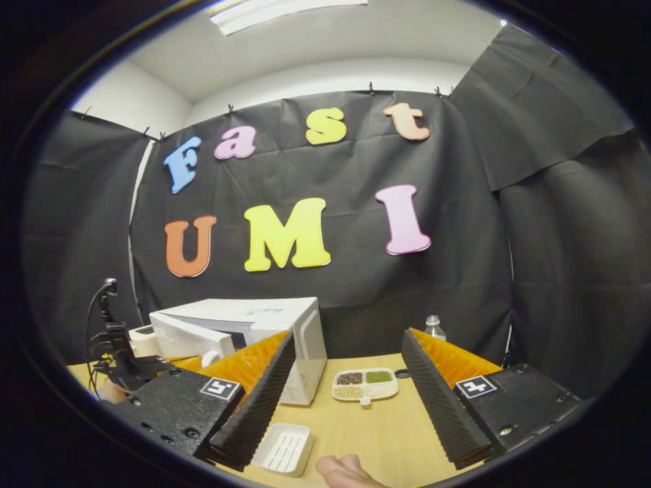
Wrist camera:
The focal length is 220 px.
Q1. What's the range from the camera to the point at x=434, y=392? Reply in plain English.
A1. About 2.7 inches from the camera.

Q2. Estimate the camera's range to the point at x=296, y=222. Reply in plain English.
A2. About 33.3 inches from the camera.

Q3. how much further is the point at x=371, y=200 than the point at x=364, y=382 from the cam
Reply in plain English.
A3. The gap is 14.7 inches.

Q4. How far do you reckon the point at x=258, y=305 is from the point at x=296, y=222? Reply in plain English.
A4. It comes to 16.1 inches.

Q5. What's nearer the camera in this picture, the point at x=316, y=266 or the point at x=258, y=305? Reply in plain English.
A5. The point at x=258, y=305 is closer to the camera.

Q6. What is the distance between the camera and the point at x=494, y=289? Reply in plain English.
A6. It's 24.1 inches away.

